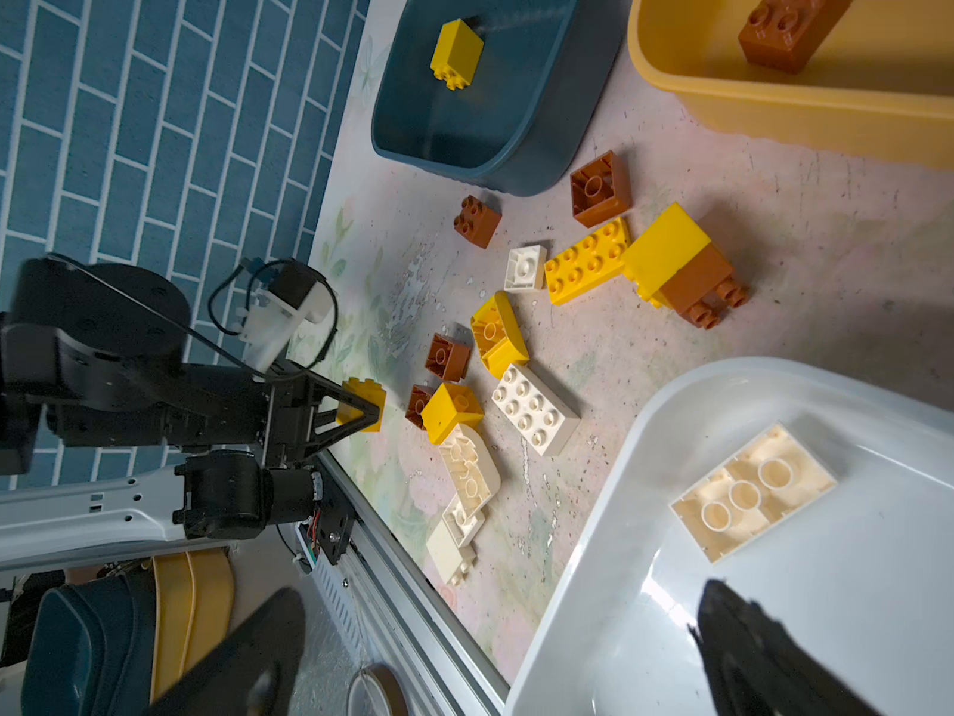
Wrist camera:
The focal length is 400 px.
Q: The gripper is over the brown lego @ x=601, y=182 and must go to the small yellow plastic brick @ x=366, y=389. Which way across the image should it move, right or left? Answer in JSON.
A: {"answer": "left"}
Q: If a crop box centered on the brown lego @ x=601, y=182 were slid until it was centered on the small yellow plastic brick @ x=366, y=389, would it slide right or left? Answer in JSON.
A: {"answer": "left"}
Q: If a loop walks image rows from top to bottom, which of the small yellow plastic brick @ x=366, y=389 or the brown lego @ x=601, y=182 does it hit last? Answer in JSON.
A: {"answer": "the small yellow plastic brick"}
